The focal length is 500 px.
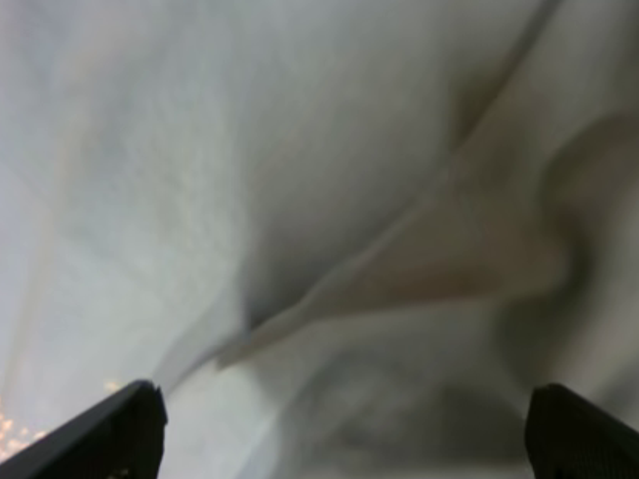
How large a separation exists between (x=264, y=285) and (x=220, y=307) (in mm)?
15

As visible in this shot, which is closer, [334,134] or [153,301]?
[334,134]

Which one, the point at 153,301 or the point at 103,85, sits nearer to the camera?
the point at 103,85

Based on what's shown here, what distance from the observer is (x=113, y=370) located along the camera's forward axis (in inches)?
6.25

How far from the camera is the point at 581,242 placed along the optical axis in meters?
0.105

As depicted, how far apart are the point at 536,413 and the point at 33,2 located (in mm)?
145

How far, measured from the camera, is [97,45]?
0.121 metres

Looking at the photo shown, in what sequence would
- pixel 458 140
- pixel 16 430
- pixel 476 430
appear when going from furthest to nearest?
pixel 16 430
pixel 476 430
pixel 458 140

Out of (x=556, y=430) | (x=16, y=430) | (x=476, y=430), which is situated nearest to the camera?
(x=556, y=430)

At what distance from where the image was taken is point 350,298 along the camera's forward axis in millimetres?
126

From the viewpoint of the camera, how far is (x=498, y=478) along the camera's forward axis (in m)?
0.132

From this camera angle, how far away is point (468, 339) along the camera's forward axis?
4.75 inches

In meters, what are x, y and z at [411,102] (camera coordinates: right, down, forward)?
(0.020, -0.029, 0.105)

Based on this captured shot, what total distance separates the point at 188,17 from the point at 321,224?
0.182 feet

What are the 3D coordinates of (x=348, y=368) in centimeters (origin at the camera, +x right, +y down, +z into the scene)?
(0.8, 3.4, 13.4)

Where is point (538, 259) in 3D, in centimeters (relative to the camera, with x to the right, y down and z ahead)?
(4.9, 0.4, 10.9)

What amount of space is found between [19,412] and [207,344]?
0.281ft

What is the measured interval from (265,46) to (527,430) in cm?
9.6

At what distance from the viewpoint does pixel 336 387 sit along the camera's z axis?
0.449 ft

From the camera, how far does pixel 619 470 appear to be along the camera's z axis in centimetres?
6.4

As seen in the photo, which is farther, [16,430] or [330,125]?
[16,430]

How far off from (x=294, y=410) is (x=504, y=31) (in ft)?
0.364

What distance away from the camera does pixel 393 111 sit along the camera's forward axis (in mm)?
107
